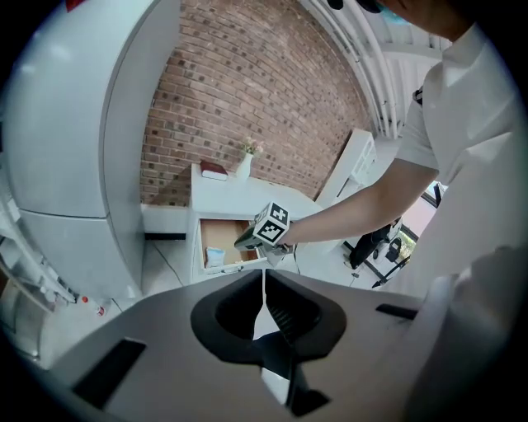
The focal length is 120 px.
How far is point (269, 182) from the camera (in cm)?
155.7
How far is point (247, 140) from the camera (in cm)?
103.8
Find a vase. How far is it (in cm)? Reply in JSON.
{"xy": [245, 165], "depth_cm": 110.7}
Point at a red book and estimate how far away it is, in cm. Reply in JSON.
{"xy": [214, 170], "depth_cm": 87.2}
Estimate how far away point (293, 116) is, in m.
1.267
